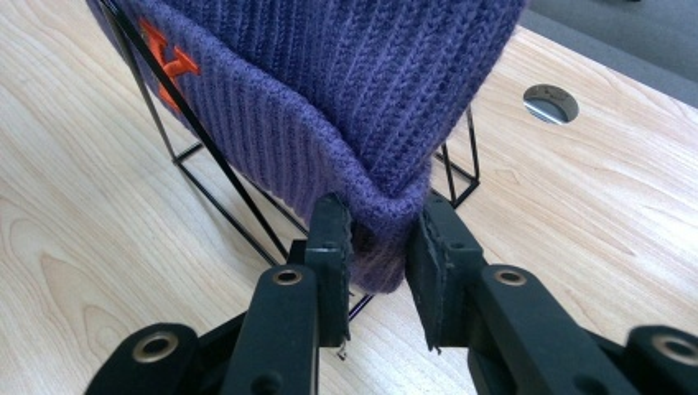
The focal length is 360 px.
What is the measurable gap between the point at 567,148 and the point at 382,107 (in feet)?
0.951

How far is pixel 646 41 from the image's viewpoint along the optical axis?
1265 mm

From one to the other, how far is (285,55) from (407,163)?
1.69 inches

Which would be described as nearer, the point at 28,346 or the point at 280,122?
the point at 280,122

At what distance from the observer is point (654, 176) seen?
0.288 m

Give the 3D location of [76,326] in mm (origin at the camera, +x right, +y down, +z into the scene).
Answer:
(-177, 84, 231)

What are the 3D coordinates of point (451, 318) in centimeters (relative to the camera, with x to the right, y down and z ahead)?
(2.0, 2.4, 7.0)

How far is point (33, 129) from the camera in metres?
0.312

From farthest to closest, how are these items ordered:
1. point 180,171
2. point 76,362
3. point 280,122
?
point 180,171 → point 76,362 → point 280,122

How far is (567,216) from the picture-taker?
0.884 ft

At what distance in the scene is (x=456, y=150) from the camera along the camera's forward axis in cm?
30.0

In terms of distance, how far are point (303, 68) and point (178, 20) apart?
35mm

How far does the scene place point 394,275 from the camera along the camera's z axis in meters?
0.094

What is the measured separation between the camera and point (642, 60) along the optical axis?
48.10 inches

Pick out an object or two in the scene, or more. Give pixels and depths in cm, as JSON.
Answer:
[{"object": "folded cuff", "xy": [379, 239], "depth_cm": 8.1}]

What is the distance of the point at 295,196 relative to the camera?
11.2cm

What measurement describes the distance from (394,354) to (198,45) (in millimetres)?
201

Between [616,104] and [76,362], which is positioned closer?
[76,362]
